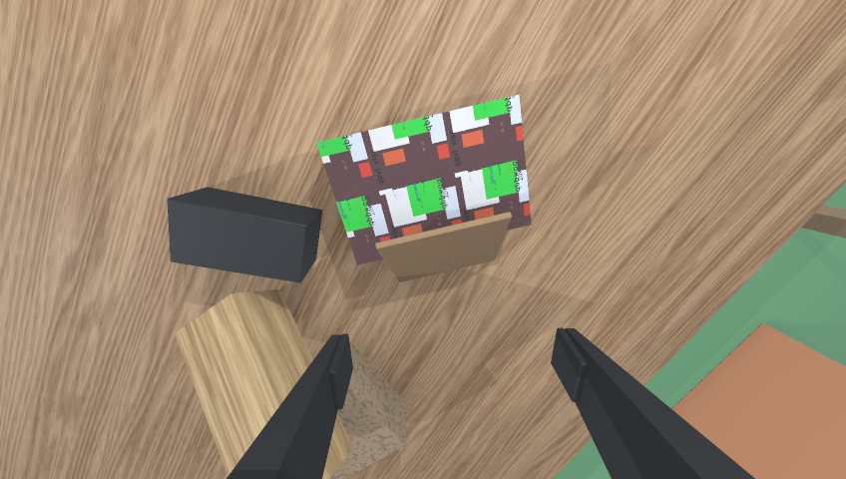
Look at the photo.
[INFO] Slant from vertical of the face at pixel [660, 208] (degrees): 90
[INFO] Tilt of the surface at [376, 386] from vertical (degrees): 0
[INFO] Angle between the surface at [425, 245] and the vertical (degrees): 44
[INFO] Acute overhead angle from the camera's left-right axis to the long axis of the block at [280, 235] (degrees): 13
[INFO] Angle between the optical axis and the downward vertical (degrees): 20
